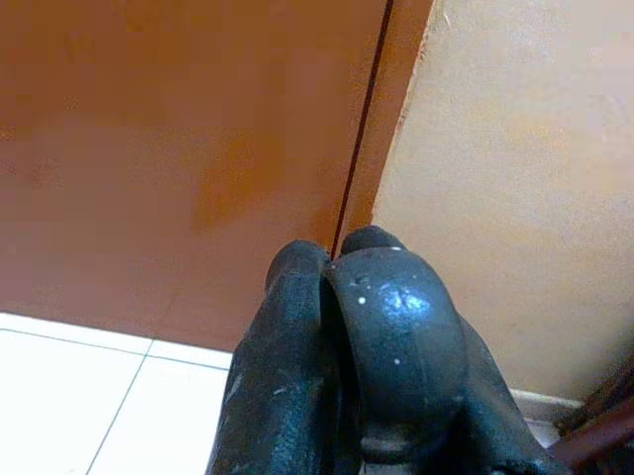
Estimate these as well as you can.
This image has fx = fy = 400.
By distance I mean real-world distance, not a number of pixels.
Straight-line distance, the spot at pixel <612, 289> to the spot at pixel <625, 181>: 0.176 m.
From where the picture was taken, the spot at pixel <625, 181> is about 0.415 m away.
From the viewpoint of this photo, the spot at pixel <612, 289> is 0.518 m away.
The camera sees the spot at pixel <475, 126> at a depth of 0.399 m.
The distance from the camera to the spot at pixel <480, 22> is 0.337 m.
Out of the spot at pixel <307, 262> and the spot at pixel <377, 315>, closest to the camera is the spot at pixel <377, 315>.
The 3D distance between the spot at pixel <480, 22> and the spot at pixel <377, 315> comes to 0.362 m.
